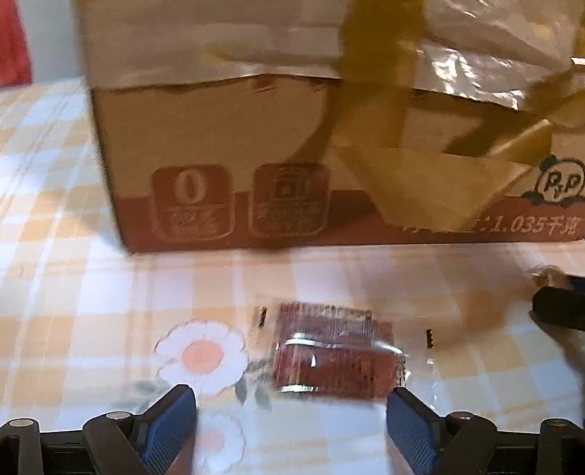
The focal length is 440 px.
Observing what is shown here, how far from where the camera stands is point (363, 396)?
0.542ft

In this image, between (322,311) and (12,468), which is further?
(322,311)

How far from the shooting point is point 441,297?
0.21 metres

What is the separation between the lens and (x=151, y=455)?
0.10 metres

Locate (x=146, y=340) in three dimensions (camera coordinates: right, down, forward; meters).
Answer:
(-0.062, 0.042, 0.177)

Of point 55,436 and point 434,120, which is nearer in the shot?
point 55,436

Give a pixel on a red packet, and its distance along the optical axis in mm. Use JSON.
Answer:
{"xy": [332, 356], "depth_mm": 178}

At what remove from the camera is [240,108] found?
0.17 meters

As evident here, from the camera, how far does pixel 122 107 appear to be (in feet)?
0.52

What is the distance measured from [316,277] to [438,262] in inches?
2.68

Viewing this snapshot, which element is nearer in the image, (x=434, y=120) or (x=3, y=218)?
(x=434, y=120)

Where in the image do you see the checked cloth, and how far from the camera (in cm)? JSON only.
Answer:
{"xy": [3, 220], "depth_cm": 22.6}

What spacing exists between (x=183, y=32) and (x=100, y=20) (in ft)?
0.10

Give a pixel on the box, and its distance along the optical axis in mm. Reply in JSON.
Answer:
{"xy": [358, 85], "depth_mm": 164}

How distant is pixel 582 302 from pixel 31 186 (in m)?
0.32

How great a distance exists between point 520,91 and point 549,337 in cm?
12.1

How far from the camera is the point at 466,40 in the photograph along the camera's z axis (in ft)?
0.50

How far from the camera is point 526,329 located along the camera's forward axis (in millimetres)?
198

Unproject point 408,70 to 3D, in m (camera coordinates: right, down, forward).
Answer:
(0.044, -0.065, 0.159)

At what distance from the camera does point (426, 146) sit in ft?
0.61
